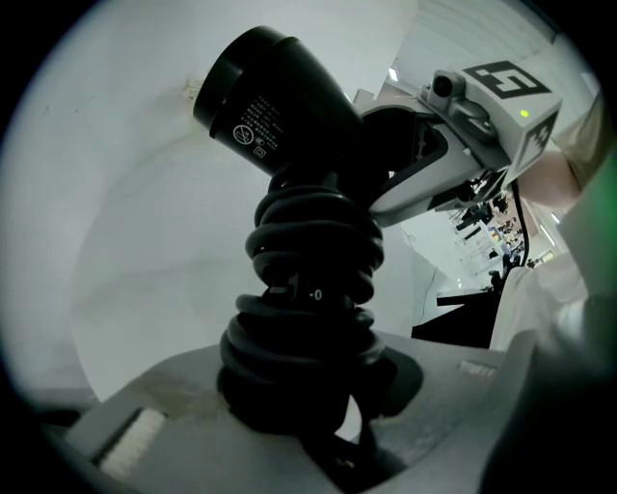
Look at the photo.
Looking through the camera, the point at column 204, row 129 is about 27.6 centimetres away.
